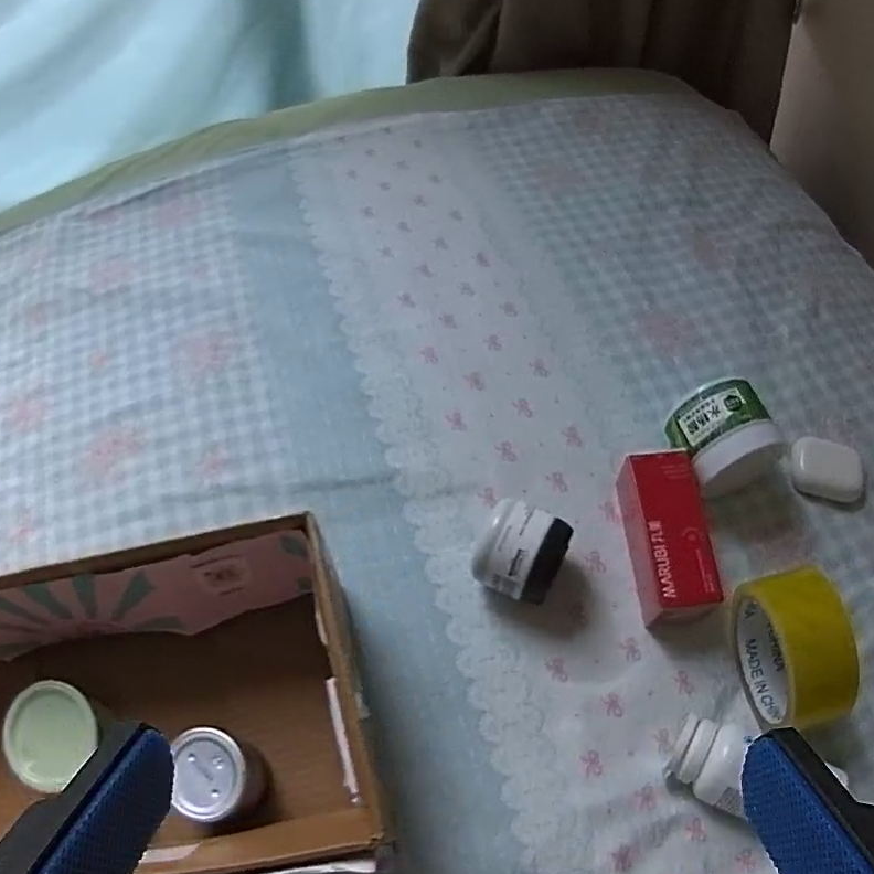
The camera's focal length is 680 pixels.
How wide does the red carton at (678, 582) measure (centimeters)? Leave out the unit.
5.1

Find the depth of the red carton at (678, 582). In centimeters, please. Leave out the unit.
38.3

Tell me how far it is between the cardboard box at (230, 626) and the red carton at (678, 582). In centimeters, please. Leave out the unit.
27.3

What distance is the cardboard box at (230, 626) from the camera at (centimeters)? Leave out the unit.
40.5

